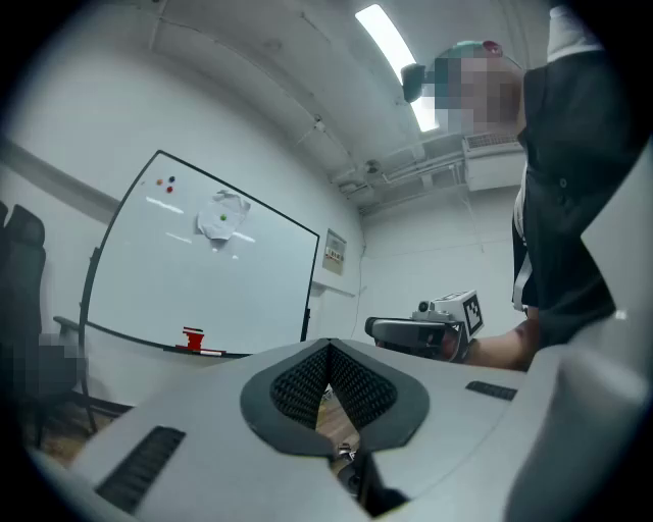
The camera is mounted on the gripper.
Query: How far off is the spot at pixel column 243, row 299 from whoever took this picture (meters)? Round it.
Result: 0.8 metres
Query: How far off is the spot at pixel column 391, row 181 from whoever took this picture (meters)? Round it.
Result: 2.1 metres
Query: How far off is the spot at pixel column 361, row 294 from whoever took this picture (meters)? Round it.
Result: 2.4 metres
Query: How far off is the spot at pixel column 308, row 184 from whoever took this picture (meters)? Round it.
Result: 1.9 metres
Query: How far off is the spot at pixel column 441, row 154 from whoever took this picture (meters)? Round it.
Result: 1.7 metres
Query: How far off is the spot at pixel column 253, row 141 from whoever took this picture (meters)? Round it.
Result: 1.3 metres
Query: Estimate the distance from the camera to the spot at pixel column 298, row 120. [meters] Round it.
Result: 1.4 metres
